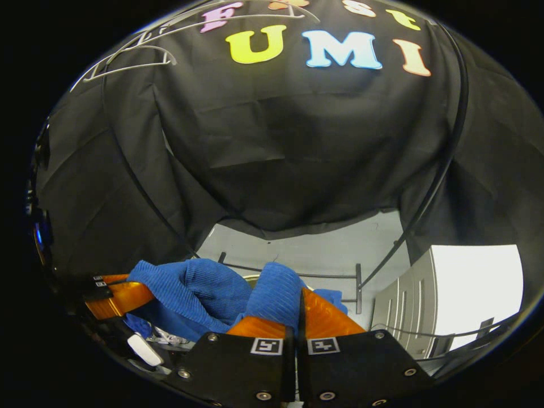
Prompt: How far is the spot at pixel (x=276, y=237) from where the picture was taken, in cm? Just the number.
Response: 133.2

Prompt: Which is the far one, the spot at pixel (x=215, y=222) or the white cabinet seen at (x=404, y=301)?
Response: spot at pixel (x=215, y=222)

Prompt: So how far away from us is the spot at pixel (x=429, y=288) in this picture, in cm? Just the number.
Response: 28.9

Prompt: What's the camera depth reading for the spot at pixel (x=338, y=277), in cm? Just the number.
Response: 100.6

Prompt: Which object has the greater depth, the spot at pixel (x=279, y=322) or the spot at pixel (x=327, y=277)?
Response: spot at pixel (x=327, y=277)

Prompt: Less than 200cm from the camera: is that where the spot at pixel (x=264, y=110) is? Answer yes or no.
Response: yes

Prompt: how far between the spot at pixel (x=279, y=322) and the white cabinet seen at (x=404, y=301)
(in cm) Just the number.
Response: 62.5

